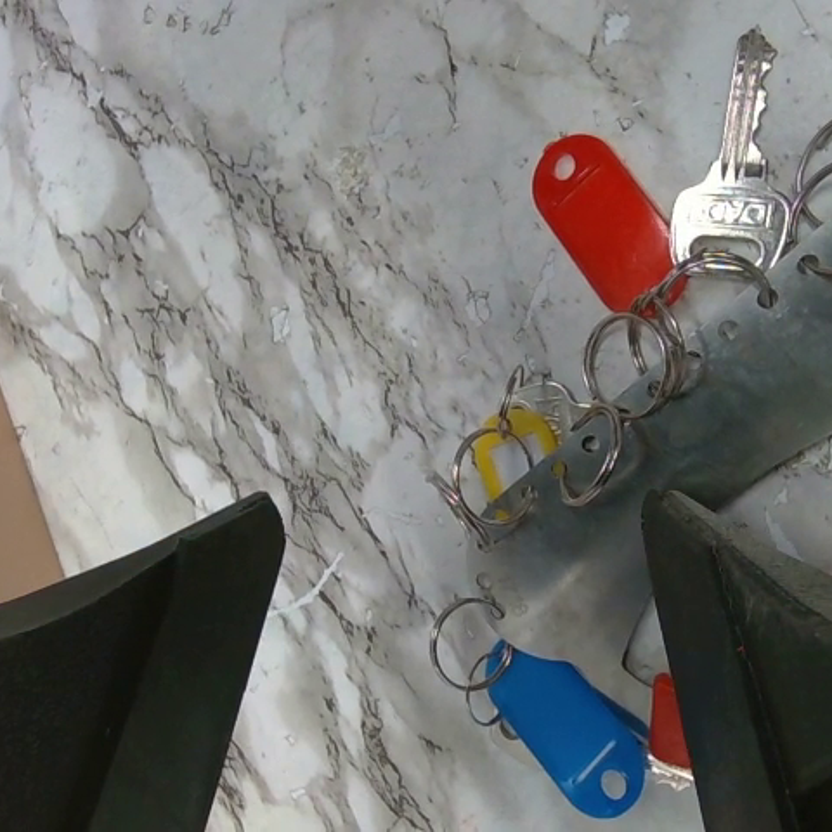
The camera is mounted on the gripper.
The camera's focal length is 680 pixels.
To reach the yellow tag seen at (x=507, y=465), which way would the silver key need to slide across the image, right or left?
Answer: Left.
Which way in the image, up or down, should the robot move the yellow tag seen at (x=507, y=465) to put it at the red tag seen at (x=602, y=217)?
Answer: Up.
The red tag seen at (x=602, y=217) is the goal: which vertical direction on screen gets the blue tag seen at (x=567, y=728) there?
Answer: Up.
